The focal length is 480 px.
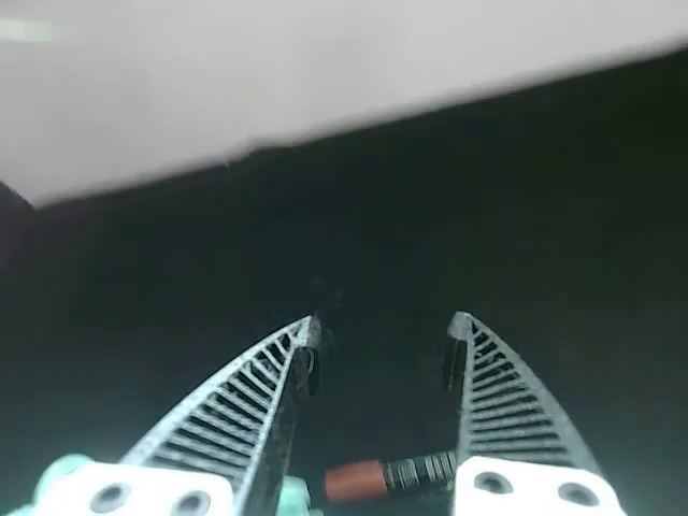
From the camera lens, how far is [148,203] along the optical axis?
0.618 m

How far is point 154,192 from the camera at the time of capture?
0.628 m

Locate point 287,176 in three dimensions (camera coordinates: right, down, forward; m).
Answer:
(-0.076, -0.089, 0.529)

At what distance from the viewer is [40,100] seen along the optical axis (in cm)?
54.4

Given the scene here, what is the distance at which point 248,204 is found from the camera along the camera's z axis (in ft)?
1.750

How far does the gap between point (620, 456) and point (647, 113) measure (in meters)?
0.268

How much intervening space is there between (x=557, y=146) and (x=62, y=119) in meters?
0.540

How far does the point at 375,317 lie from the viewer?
388mm

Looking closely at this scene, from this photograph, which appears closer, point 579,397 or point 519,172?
point 579,397

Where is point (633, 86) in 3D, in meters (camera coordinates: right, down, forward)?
(0.232, -0.144, 0.408)

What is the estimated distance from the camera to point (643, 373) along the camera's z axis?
11.46 inches

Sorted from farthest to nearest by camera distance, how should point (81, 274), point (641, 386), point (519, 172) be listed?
point (81, 274), point (519, 172), point (641, 386)

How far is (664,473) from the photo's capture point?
0.852 feet

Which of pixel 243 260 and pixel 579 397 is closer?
pixel 579 397

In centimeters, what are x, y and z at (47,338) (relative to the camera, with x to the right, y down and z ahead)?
(-34.7, 9.0, 54.6)

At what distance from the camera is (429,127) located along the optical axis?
0.473 m

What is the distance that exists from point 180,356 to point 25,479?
179 millimetres

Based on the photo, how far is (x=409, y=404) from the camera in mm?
338

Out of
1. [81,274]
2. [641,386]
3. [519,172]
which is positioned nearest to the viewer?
[641,386]

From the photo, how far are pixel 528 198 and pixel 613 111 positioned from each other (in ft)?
0.343

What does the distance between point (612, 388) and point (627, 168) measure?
17.4 cm

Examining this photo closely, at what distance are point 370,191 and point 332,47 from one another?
0.131 metres
